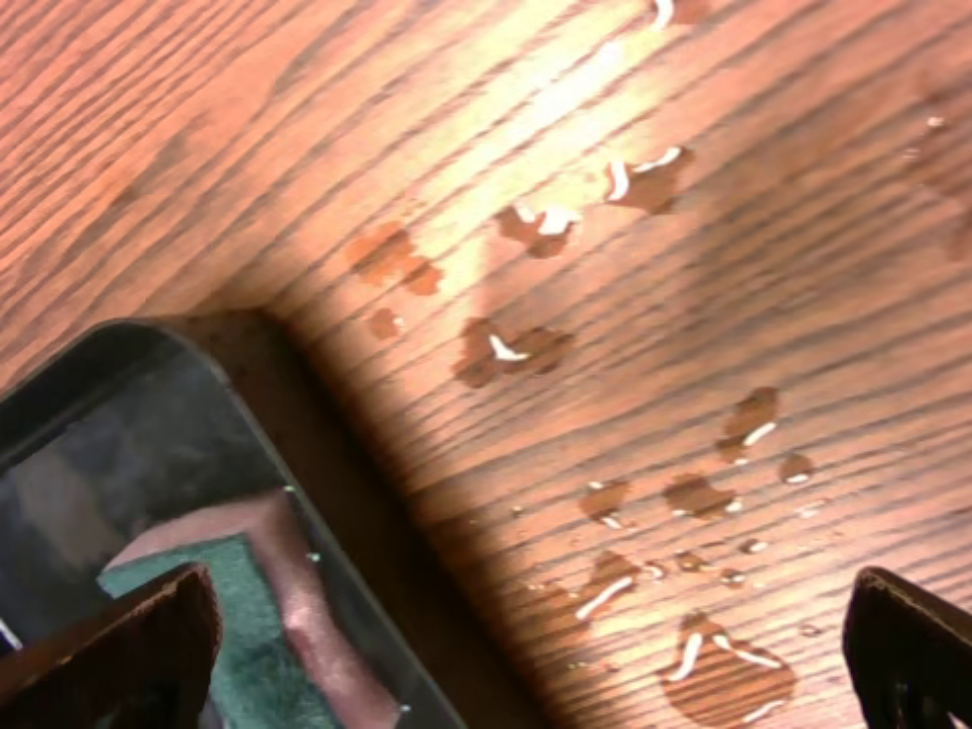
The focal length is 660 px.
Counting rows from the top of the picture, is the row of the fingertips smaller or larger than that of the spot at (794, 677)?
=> The row number is smaller for the fingertips.
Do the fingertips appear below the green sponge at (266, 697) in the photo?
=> No.
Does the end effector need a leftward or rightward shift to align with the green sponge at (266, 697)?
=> For the green sponge at (266, 697), it's left.
